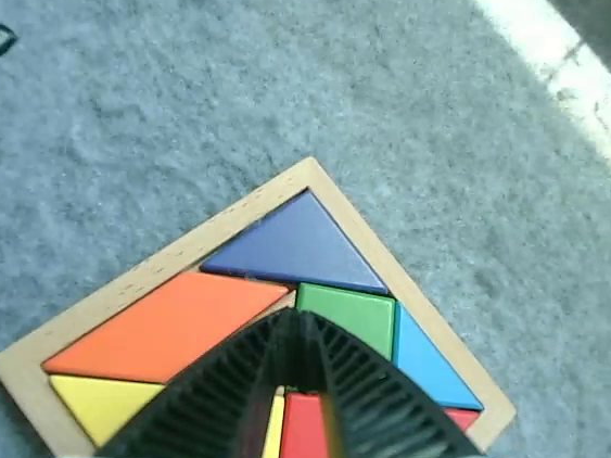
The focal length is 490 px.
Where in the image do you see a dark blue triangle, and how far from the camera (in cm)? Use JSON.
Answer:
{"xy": [295, 246], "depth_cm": 17.0}

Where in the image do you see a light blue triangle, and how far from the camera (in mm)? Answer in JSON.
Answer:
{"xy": [427, 361], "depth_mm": 168}

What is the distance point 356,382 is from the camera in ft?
0.319

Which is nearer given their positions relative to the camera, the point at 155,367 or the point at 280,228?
the point at 155,367

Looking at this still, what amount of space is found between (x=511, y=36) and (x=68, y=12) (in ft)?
0.648

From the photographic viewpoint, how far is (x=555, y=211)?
0.212m

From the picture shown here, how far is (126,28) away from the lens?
19.1 cm

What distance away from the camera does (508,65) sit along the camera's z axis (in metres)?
0.232

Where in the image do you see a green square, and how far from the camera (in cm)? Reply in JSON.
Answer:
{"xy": [344, 313], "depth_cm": 16.5}

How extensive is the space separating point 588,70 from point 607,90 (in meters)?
0.014

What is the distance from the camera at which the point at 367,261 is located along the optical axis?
175mm

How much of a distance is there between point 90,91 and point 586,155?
21.5 centimetres

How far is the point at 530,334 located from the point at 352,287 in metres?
0.079

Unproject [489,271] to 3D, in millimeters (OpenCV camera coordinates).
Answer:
(75, 17, 195)

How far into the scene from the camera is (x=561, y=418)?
0.599ft

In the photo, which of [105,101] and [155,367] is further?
[105,101]

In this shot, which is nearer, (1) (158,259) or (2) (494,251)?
(1) (158,259)

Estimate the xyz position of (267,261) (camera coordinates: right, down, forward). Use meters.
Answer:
(-0.013, 0.011, 0.166)

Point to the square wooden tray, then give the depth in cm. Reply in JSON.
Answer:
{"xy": [329, 191], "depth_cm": 18.0}

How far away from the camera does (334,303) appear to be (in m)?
0.166

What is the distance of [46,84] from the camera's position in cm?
17.7

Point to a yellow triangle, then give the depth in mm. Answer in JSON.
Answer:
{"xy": [100, 404], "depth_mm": 142}
